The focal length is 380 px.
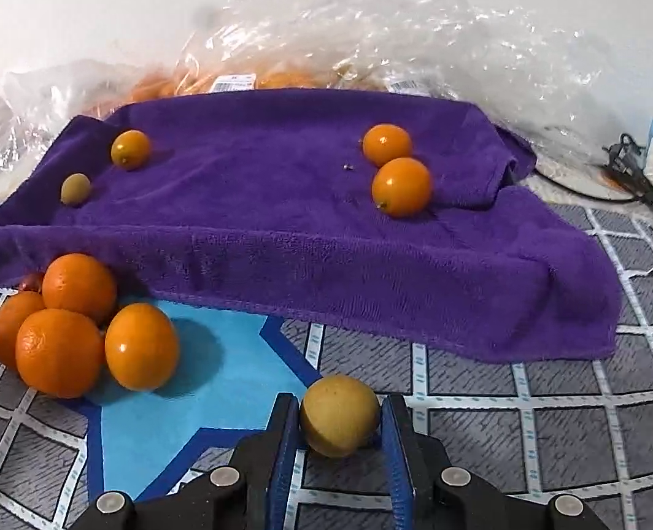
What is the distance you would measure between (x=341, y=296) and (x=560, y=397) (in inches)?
3.88

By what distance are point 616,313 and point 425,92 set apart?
0.25 metres

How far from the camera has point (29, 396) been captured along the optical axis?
4.88 inches

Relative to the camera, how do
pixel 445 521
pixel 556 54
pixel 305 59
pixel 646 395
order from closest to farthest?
1. pixel 445 521
2. pixel 646 395
3. pixel 556 54
4. pixel 305 59

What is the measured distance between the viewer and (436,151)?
264mm

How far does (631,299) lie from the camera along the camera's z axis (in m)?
0.16

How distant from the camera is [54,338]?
115 millimetres

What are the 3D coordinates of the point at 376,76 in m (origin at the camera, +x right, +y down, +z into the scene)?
(0.043, -0.171, 0.308)

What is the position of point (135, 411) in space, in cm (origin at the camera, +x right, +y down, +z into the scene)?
(-7.6, 5.6, 12.8)

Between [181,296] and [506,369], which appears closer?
[506,369]

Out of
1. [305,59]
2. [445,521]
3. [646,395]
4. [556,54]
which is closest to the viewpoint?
[445,521]

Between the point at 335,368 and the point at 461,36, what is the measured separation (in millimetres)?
335

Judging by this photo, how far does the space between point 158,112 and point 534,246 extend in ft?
1.07

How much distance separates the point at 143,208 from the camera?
0.22 m

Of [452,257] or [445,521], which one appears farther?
[452,257]

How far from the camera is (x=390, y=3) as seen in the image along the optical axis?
331 mm

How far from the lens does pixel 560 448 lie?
0.354 ft

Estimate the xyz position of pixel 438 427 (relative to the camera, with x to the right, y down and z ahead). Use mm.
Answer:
(40, 57, 121)

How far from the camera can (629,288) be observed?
0.528 ft

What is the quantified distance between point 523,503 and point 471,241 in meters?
0.14

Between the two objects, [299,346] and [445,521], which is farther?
[299,346]

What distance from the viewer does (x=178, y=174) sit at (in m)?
0.26

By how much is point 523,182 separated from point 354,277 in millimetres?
191
